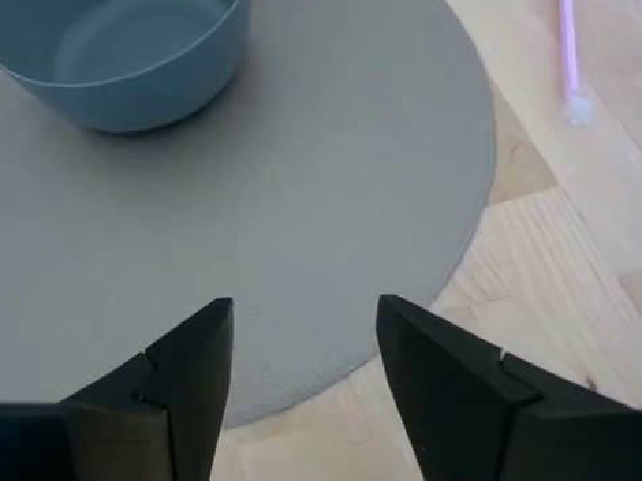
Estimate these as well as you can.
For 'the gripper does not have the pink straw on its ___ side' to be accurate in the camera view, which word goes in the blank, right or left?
left
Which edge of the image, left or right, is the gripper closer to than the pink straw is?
left
